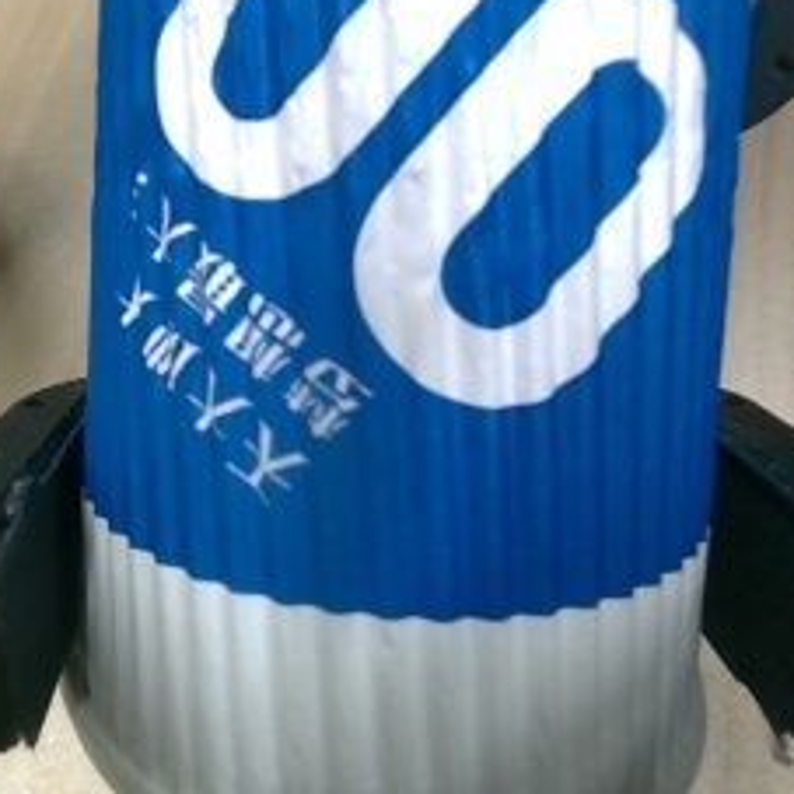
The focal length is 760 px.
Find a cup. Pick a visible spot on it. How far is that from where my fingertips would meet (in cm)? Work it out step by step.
Where the fingertips would meet: pixel (365, 425), depth ≈ 11.4 cm
Cup: pixel (400, 376), depth ≈ 5.2 cm
Ahead = object depth - fingertip depth = 5.2 - 11.4 = -6.2 cm
Right of the fingertips ≈ -0.3 cm
Down from the fingertips ≈ -0.7 cm
Straight-line distance = √(ahead² + right² + down²) = √((-6.2)² + (-0.3)² + (-0.7)²) = 6.2 cm
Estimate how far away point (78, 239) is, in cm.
17.1
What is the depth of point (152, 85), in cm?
5.6
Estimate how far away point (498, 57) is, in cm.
5.0
